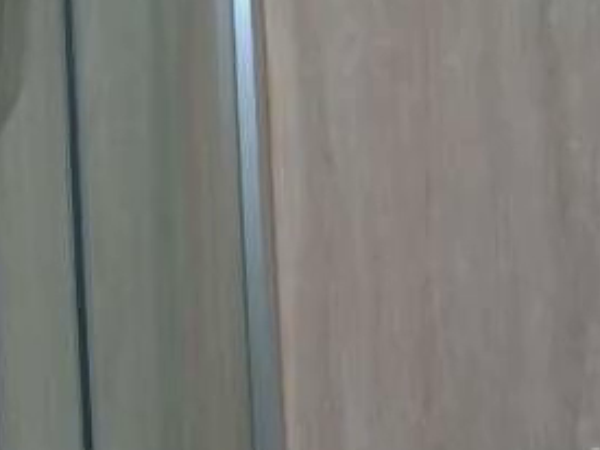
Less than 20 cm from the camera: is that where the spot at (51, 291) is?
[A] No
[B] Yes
A
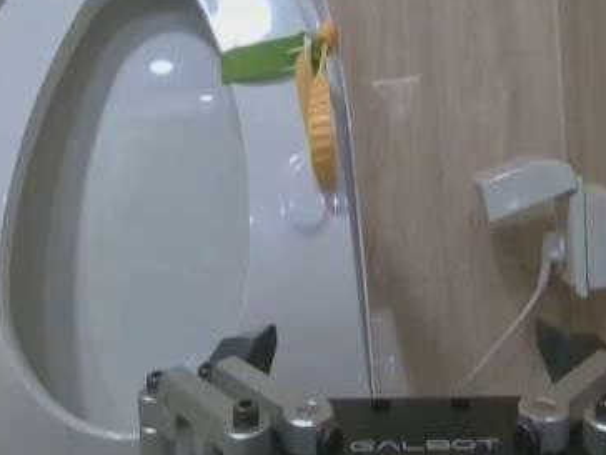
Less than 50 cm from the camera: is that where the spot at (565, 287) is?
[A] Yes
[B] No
B
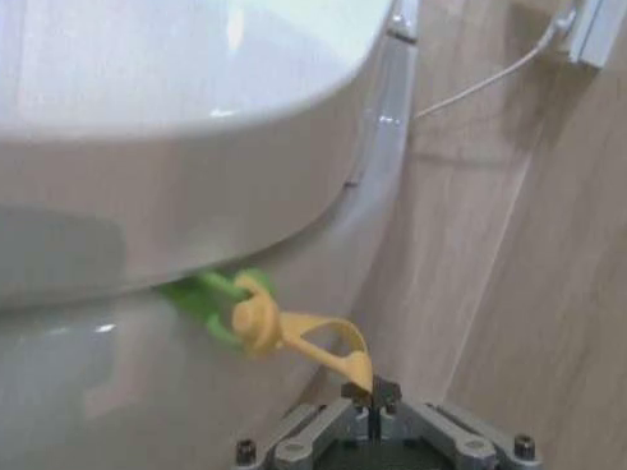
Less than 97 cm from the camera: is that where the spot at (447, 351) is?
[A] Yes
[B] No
A
